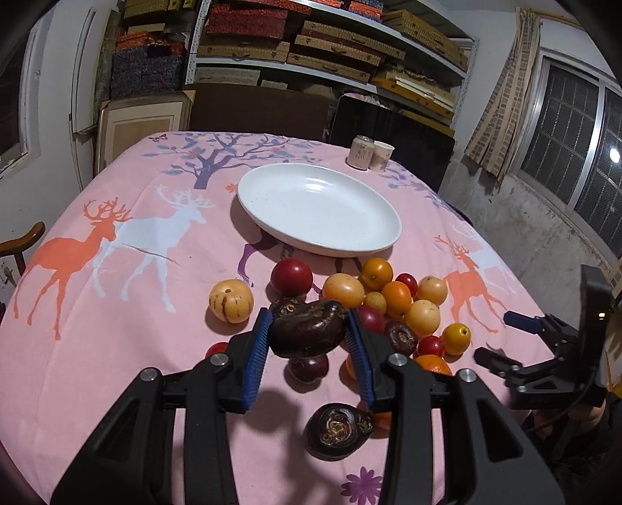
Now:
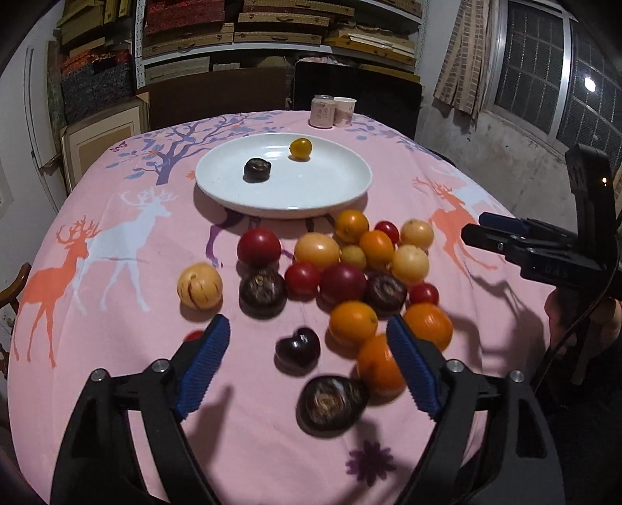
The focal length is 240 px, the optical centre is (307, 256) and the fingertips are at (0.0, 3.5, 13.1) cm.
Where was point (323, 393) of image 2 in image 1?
[335, 420]
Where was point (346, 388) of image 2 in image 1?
[355, 418]
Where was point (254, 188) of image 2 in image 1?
[290, 217]
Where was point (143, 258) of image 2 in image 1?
[173, 258]
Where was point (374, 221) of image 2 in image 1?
[397, 272]
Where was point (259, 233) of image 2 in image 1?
[295, 263]
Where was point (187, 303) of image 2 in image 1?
[218, 314]
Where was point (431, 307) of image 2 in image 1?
[438, 359]
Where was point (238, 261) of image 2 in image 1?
[270, 285]
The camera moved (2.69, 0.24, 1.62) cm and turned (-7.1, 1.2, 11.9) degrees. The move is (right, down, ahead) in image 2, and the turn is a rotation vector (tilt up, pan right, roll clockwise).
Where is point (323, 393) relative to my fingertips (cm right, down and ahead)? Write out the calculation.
In image 1: (335, 420)
Lens distortion: too large to triangulate
Depth by eye ≈ 13.1 cm
Right of the camera ≈ 1.0 cm
Down from the camera ≈ 8.6 cm
From the fingertips = (right, down, depth) - fingertips = (1.0, 8.6, 13.1) - (0.0, 3.5, 13.1) = (1.0, 5.1, 0.0) cm
If I closed now, would that point be between the fingertips? no
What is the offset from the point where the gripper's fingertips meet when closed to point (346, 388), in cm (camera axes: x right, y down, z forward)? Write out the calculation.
In image 1: (355, 418)
Lens distortion: too large to triangulate
Depth by eye ≈ 13.2 cm
Right of the camera ≈ 2.4 cm
Down from the camera ≈ 8.3 cm
From the fingertips = (right, down, depth) - fingertips = (2.4, 8.3, 13.2) - (0.0, 3.5, 13.1) = (2.4, 4.8, 0.1) cm
If I closed now, would that point be between the fingertips? no
